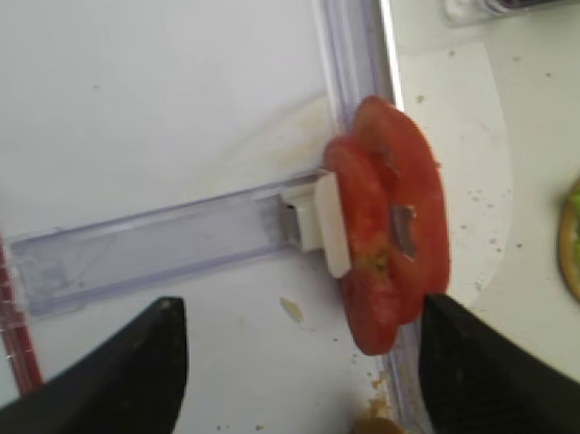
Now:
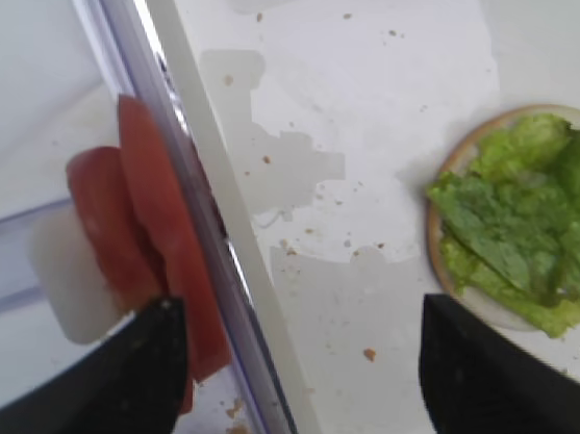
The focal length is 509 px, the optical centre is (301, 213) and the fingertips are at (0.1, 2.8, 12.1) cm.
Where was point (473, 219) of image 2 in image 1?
out of view
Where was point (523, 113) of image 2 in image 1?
out of view
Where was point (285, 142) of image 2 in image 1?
[456, 151]
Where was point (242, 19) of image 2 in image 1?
[438, 54]
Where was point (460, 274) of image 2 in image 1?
out of view
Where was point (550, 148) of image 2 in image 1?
out of view
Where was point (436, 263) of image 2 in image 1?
[567, 262]
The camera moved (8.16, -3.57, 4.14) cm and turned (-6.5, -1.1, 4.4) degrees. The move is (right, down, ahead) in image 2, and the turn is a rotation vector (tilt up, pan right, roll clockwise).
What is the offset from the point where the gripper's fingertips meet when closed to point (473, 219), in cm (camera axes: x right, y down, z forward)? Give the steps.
In image 1: out of view, so can't triangulate
Depth by eye ≈ 19.6 cm
Right of the camera = (x − centre x) × depth / focal length = (473 − 301) × 19.6 / 509 = 6.6 cm
Down from the camera = (y − centre y) × depth / focal length = (219 − 213) × 19.6 / 509 = 0.2 cm
From the fingertips = (right, down, depth) − fingertips = (6.6, 0.2, 19.6) − (0.1, 2.8, 12.1) = (6.5, -2.6, 7.5) cm
Between the fingers? no
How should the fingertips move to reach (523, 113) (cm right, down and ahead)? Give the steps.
In image 1: out of view, so can't triangulate
Depth by eye ≈ 20.0 cm
Right of the camera = (x − centre x) × depth / focal length = (523 − 301) × 20.0 / 509 = 8.7 cm
Down from the camera = (y − centre y) × depth / focal length = (113 − 213) × 20.0 / 509 = -3.9 cm
From the fingertips = (right, down, depth) − fingertips = (8.7, -3.9, 20.0) − (0.1, 2.8, 12.1) = (8.6, -6.7, 7.9) cm
Between the fingers? no
